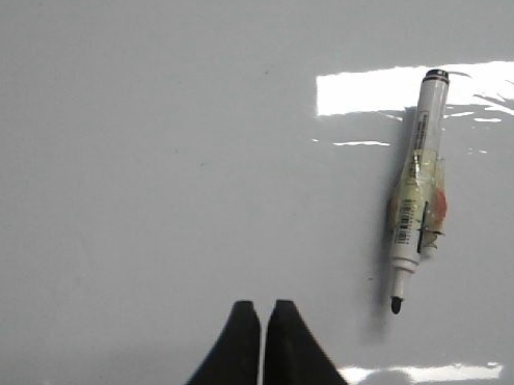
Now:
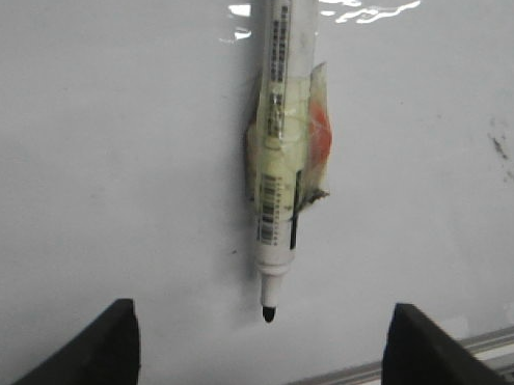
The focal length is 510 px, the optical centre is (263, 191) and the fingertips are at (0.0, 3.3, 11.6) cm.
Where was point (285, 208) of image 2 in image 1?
[416, 220]
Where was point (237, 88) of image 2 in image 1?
[387, 174]
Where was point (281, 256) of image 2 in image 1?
[411, 254]
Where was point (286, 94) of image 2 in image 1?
[422, 155]
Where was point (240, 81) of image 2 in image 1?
[389, 170]
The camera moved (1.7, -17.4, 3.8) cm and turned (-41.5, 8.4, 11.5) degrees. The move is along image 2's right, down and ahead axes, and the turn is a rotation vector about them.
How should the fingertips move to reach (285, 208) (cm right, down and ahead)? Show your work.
Same point in image 1: (416, 220)
Lens distortion: small
Without the rotation = (416, 220) rotated by (41.5, -8.4, -11.5) degrees = (325, -237)
Parallax in y = -237 - 208 = -445 px
Pixels from centre = -237 - 191 = -428 px
Depth = (focal length * move down - pixels from centre * move ahead) / parallax = (510 * (-17.4) - (-428) * 3.8) / (-445) = (-8874 - (-1626.4)) / (-445) = -7247.6 / (-445) = 16.3 cm
Right of the camera = (x - centre x) * depth / focal length = (285 - 263) * 16.3 / 510 = 0.7 cm
Down from the camera = (y - centre y) * depth / focal length = (208 - 191) * 16.3 / 510 = 0.5 cm
Offset = (right, down, depth) - fingertips = (0.7, 0.5, 16.3) - (0.0, 3.3, 11.6) = (0.7, -2.8, 4.7) cm
Is that point where the fingertips would close? no
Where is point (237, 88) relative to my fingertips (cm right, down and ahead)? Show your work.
Same point in image 1: (387, 174)
Lens distortion: small
Without the rotation = (387, 174) rotated by (41.5, -8.4, -11.5) degrees = (284, -312)
Parallax in y = -312 - 88 = -400 px
Pixels from centre = -312 - 191 = -503 px
Depth = (focal length * move down - pixels from centre * move ahead) / parallax = (510 * (-17.4) - (-503) * 3.8) / (-400) = (-8874 - (-1911.4)) / (-400) = -6962.6 / (-400) = 17.4 cm
Right of the camera = (x - centre x) * depth / focal length = (237 - 263) * 17.4 / 510 = -0.9 cm
Down from the camera = (y - centre y) * depth / focal length = (88 - 191) * 17.4 / 510 = -3.5 cm
Offset = (right, down, depth) - fingertips = (-0.9, -3.5, 17.4) - (0.0, 3.3, 11.6) = (-0.9, -6.8, 5.8) cm
Is that point where the fingertips would close? no
